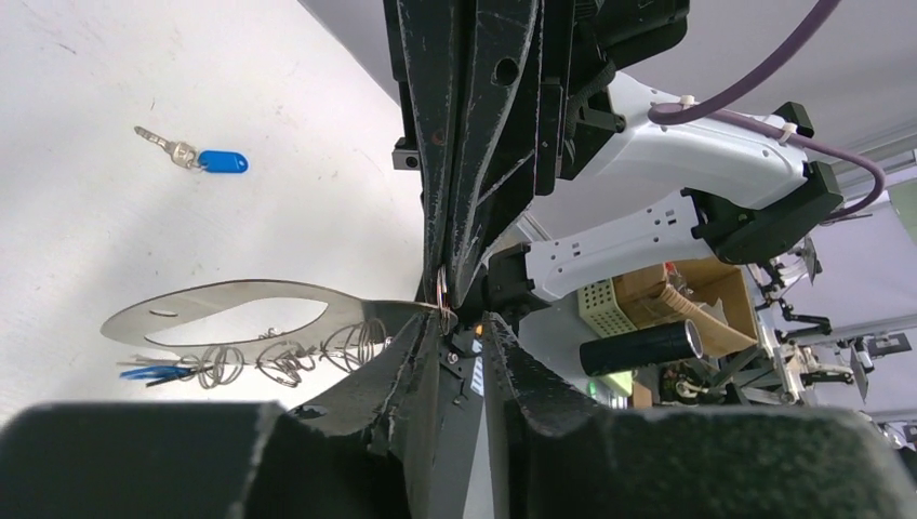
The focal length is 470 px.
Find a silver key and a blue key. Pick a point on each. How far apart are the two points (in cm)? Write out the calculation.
Silver key: pixel (183, 151), depth ≈ 43.4 cm
Blue key: pixel (217, 161), depth ≈ 45.2 cm
Offset in the image plane ≈ 2.4 cm
Depth offset = 45.2 − 43.4 = 1.8 cm
Distance = √(offset in the image plane² + depth offset²) = √(2.4² + 1.8²) = 3.0 cm
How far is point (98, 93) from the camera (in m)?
0.393
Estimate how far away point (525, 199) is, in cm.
20.9
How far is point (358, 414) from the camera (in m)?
0.071
